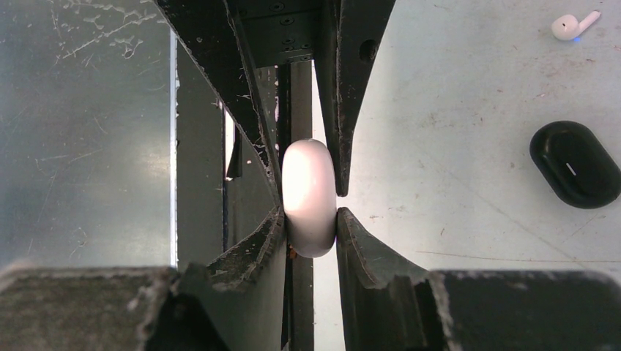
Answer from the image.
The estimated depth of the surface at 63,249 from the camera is 15 inches.
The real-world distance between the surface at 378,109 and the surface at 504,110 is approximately 4 inches.
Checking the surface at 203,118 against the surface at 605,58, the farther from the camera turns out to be the surface at 203,118.
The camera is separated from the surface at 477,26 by 10 inches.
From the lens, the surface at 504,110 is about 10 inches away.
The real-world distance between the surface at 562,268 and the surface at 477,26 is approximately 8 inches.
